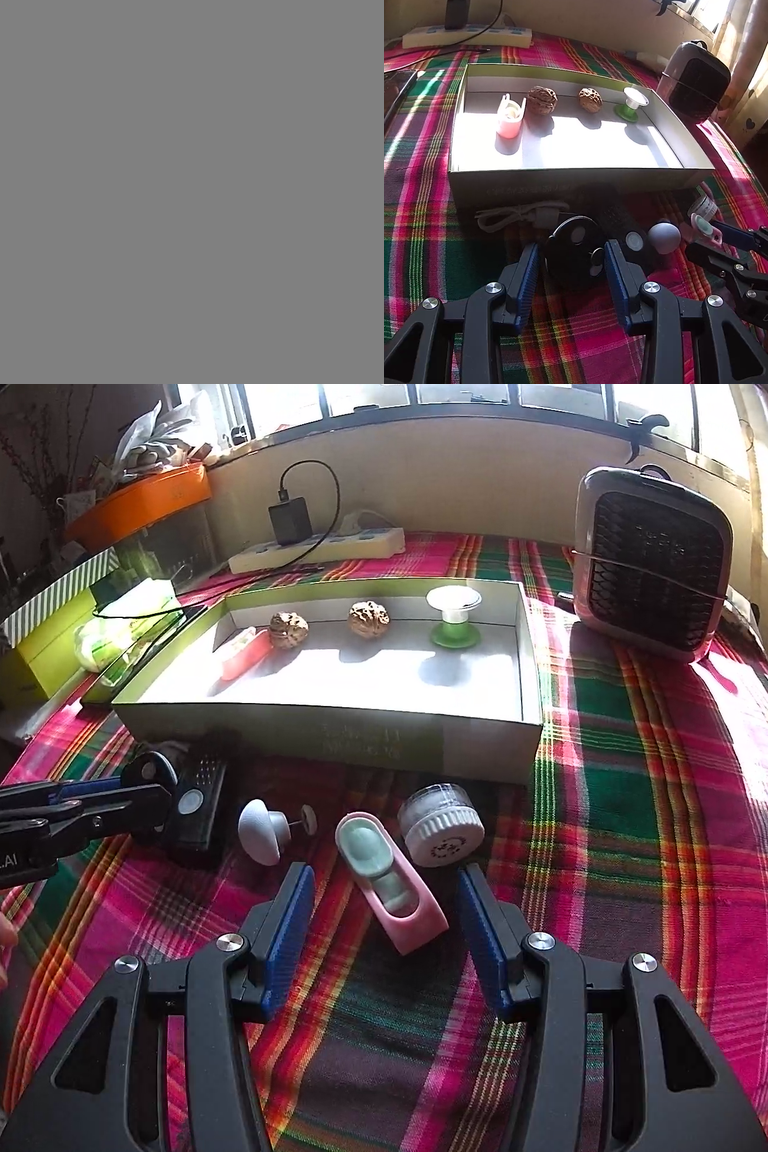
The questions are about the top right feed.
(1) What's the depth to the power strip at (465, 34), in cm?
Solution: 27.2 cm.
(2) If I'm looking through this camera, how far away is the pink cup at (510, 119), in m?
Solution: 0.163 m.
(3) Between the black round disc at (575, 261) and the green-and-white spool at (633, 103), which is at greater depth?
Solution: The green-and-white spool.
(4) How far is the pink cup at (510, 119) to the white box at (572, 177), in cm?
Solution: 7.6 cm.
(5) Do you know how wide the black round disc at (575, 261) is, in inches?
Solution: 1.5 in.
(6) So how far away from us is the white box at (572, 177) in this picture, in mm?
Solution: 131 mm.
